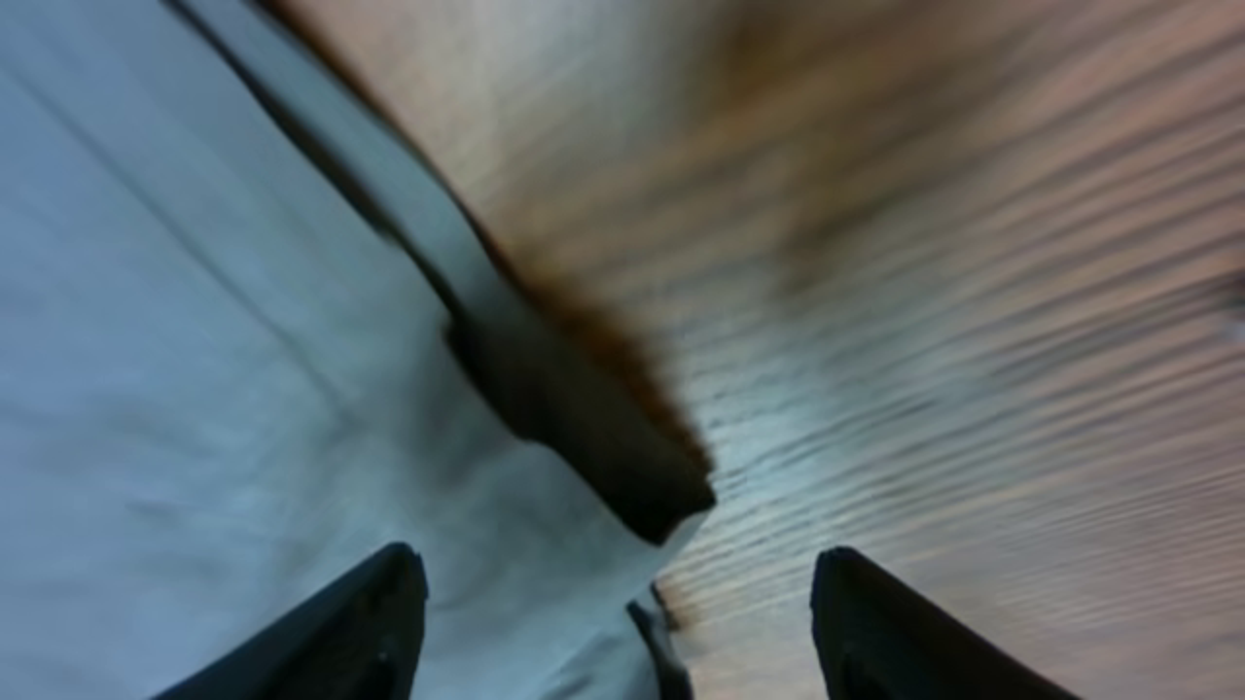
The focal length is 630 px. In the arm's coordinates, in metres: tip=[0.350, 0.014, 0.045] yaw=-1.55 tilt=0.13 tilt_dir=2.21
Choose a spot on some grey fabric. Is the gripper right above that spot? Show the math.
Grey fabric: at (253, 430)
Where the gripper would land: (642, 396)
Offset right in the picture ≈ -0.103 m
Offset up in the picture ≈ -0.024 m
Picture right, in the arm's axes = (cos(yaw), sin(yaw)) = (cos(-1.55), sin(-1.55)) = (0.021, -1.000)
Picture up, in the arm's axes = (-sin(yaw), cos(yaw)) = (1.000, 0.021)
Move = offset right × picture right + offset up × picture up = -0.103 × (0.021, -1.000) + (-0.024) × (1.000, 0.021) = (-0.026, 0.102) m
New position = tip + move = (0.350, 0.014) + (-0.026, 0.102) = (0.324, 0.116) m
Length of the move = √((-0.026)² + 0.102²) = 0.105 m
Lined up (within 0.02 m)? 0.105 ≥ 0.02, so no
